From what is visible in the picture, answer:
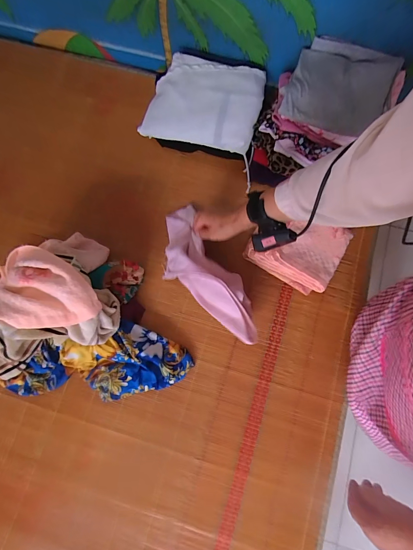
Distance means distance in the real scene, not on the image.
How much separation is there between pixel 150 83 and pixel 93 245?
44.6 cm

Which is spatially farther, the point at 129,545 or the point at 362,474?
the point at 362,474

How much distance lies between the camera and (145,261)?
0.67 meters

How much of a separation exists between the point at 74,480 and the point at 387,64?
3.277 feet

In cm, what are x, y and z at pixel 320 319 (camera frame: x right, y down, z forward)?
(24.7, 9.5, 63.9)

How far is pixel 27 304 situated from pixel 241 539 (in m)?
0.58

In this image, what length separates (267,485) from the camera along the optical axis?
56.8cm

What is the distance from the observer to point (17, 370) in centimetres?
56.9

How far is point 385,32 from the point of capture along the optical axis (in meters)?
0.54

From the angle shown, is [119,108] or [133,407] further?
[119,108]

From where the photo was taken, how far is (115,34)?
68.9 centimetres

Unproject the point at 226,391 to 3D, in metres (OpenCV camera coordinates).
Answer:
(0.041, 0.238, 0.608)

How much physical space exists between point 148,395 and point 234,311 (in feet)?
0.82

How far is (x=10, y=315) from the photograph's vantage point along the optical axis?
0.51 m

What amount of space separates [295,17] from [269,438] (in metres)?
0.81

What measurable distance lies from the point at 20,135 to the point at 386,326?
0.92 m

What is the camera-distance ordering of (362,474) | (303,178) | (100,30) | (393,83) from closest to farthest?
(303,178) → (393,83) → (100,30) → (362,474)

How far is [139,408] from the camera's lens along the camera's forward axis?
0.60 meters

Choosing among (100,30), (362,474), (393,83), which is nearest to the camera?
(393,83)

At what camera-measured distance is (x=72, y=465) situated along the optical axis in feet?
1.93

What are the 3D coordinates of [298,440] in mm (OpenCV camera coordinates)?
(183, 327, 586)

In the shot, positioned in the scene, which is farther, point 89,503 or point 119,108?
point 119,108

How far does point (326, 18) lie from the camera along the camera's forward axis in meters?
0.55
